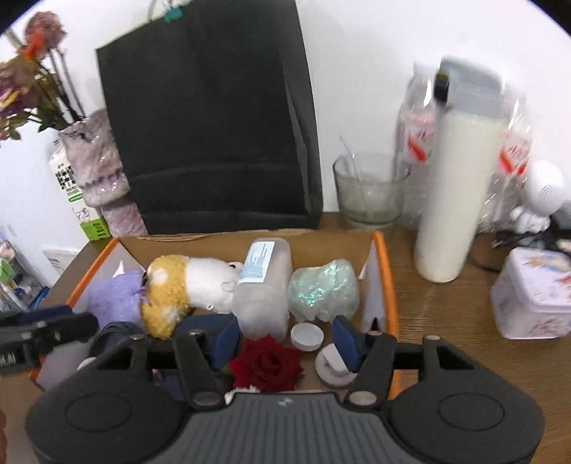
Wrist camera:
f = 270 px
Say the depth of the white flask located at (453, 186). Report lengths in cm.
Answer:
19.5 cm
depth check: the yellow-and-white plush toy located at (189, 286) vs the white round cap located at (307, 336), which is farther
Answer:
the yellow-and-white plush toy
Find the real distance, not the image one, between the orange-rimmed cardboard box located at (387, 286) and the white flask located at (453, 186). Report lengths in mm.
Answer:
110 mm
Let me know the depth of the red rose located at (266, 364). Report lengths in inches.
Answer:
7.6 in
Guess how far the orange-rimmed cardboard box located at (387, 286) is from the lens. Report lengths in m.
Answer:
0.191 m
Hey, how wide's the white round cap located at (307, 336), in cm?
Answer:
3.0 cm
